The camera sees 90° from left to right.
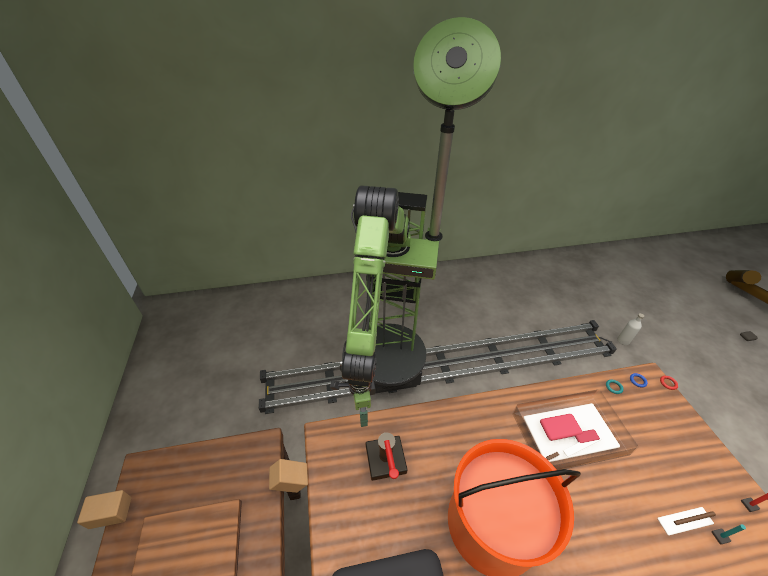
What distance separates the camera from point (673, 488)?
1.546 metres

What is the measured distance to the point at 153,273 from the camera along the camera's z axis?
123.03 inches

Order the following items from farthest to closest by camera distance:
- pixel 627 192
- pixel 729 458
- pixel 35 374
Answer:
1. pixel 627 192
2. pixel 35 374
3. pixel 729 458

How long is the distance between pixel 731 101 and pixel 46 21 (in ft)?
15.196

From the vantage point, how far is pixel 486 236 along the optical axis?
355.2 centimetres

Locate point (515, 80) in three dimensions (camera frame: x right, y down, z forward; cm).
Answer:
(89.8, -141.6, 262.8)

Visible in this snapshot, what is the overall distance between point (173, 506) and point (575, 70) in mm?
3378

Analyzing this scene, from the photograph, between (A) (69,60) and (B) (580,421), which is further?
(A) (69,60)

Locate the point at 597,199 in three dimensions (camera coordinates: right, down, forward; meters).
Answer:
(1.944, -0.806, 3.506)

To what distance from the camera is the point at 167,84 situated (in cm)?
225.3

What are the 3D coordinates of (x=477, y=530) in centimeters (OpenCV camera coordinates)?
(29.6, 76.9, 122.1)

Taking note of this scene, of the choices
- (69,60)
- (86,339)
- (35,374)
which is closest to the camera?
(35,374)

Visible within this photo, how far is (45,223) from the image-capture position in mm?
2124

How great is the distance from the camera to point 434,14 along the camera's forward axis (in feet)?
7.456

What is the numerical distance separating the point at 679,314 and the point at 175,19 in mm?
4116

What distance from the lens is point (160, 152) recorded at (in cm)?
250.2

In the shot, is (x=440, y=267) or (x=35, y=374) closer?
(x=35, y=374)

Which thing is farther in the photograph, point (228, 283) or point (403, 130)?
point (228, 283)

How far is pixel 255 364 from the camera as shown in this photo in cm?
280.0

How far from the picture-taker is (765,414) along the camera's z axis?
2.572 m

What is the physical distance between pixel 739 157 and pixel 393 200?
4.117 m

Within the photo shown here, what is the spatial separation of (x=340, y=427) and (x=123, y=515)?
0.850 meters

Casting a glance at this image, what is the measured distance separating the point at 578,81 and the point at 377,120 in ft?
4.771
